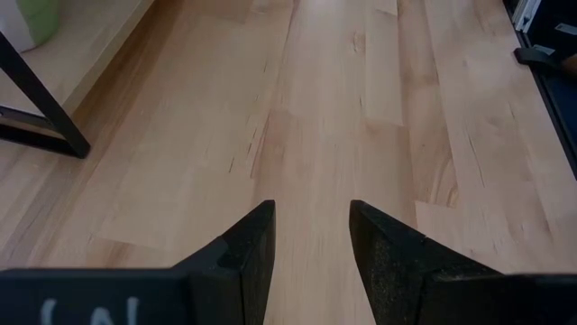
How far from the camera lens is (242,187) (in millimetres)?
225

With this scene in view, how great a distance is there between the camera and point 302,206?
0.228 m

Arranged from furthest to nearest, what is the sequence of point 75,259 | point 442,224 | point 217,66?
point 217,66
point 442,224
point 75,259

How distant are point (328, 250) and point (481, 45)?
1.215 feet

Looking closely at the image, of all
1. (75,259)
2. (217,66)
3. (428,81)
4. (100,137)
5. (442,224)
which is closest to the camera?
(75,259)

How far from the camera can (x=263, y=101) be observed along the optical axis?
0.879ft

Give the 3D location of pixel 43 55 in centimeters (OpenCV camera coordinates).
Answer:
(-16.0, -7.2, 18.8)

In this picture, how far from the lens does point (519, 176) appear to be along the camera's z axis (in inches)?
11.57

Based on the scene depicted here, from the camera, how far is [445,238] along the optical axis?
0.794 feet

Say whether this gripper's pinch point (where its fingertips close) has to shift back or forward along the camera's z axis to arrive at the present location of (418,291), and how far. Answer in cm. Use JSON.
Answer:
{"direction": "back", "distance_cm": 4.8}

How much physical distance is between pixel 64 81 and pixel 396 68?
0.309 metres

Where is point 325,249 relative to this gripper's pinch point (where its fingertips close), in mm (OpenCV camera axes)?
(16, 43, 106)

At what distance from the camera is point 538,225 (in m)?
0.269

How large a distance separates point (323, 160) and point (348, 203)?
43 millimetres

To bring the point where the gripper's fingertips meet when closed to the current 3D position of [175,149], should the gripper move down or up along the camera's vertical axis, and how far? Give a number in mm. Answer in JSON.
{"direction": "up", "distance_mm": 32}

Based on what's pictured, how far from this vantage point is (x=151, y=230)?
196 millimetres

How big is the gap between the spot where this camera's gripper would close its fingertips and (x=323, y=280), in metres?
0.115

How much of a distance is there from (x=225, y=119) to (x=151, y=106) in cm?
6.2

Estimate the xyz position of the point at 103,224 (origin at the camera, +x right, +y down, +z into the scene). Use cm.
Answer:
(-12.4, 3.9, 19.2)

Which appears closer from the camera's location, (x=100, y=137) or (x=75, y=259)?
(x=75, y=259)

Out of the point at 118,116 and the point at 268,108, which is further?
the point at 268,108

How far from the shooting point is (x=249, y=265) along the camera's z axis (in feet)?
0.206

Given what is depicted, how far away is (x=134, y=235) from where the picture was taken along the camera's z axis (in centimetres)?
19.3

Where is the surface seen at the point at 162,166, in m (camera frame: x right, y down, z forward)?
(-0.096, 0.001, 0.219)

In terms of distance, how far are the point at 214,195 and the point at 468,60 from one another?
361mm

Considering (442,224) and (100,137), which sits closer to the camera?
(100,137)

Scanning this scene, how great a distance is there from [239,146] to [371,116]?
0.444 ft
